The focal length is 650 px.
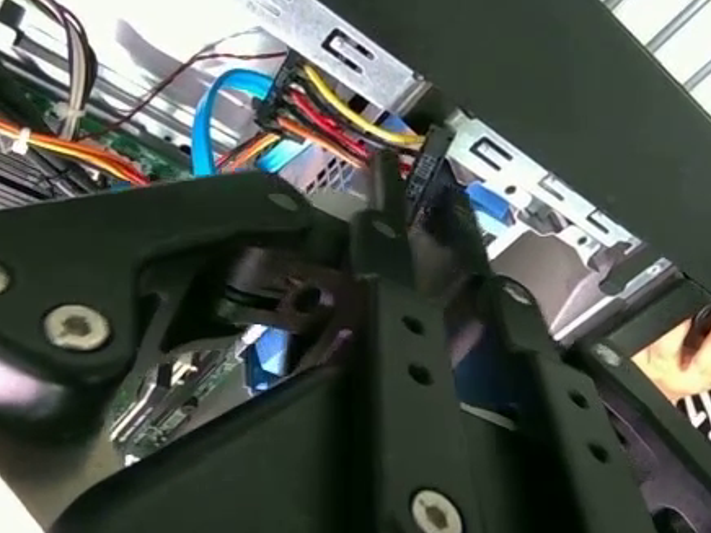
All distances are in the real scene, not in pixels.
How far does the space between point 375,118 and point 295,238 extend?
55mm

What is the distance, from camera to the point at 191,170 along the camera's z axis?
344 mm

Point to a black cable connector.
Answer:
(418, 173)

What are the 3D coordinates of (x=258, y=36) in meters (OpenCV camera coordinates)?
(-0.046, -0.110, 0.305)

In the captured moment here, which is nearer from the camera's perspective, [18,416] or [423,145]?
[18,416]

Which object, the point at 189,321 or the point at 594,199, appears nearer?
the point at 189,321

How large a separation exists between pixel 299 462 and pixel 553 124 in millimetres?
113

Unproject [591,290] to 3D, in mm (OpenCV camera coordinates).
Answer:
(81, 8, 222)

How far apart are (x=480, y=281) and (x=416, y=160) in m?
0.037

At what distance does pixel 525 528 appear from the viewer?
0.261 ft

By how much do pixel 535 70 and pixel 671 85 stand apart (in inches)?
1.39

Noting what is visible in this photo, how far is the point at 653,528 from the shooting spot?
0.077 meters

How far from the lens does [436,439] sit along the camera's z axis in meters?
0.076

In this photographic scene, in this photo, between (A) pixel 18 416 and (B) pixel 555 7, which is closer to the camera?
(A) pixel 18 416

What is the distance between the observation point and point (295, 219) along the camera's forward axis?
0.112 m

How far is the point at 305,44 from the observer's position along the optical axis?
136 millimetres

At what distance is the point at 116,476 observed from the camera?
0.065 m

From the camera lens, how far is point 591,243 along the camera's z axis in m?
0.204
